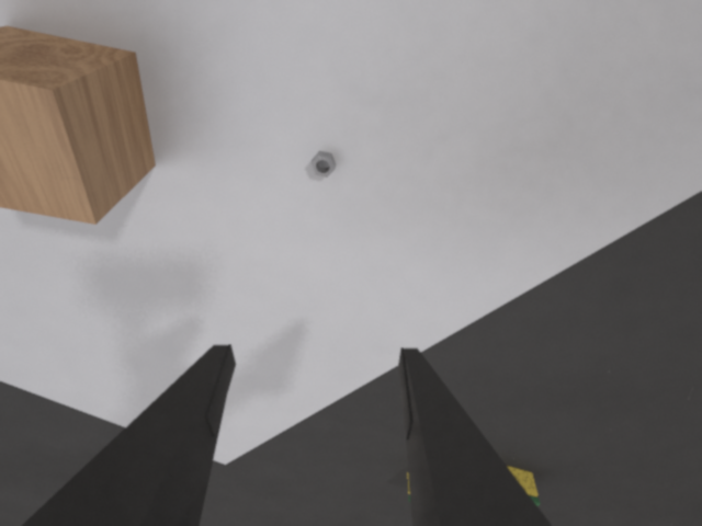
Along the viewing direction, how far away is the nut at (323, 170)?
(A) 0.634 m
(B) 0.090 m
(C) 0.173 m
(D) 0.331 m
(C) 0.173 m
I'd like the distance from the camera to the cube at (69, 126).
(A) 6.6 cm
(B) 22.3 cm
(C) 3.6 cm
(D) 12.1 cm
(D) 12.1 cm
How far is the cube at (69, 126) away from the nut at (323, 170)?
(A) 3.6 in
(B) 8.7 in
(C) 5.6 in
(A) 3.6 in
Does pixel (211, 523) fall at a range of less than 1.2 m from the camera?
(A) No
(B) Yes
(B) Yes
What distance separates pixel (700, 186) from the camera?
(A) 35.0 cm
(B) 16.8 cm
(B) 16.8 cm
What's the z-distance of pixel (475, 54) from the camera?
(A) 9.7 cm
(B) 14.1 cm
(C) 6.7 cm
(B) 14.1 cm
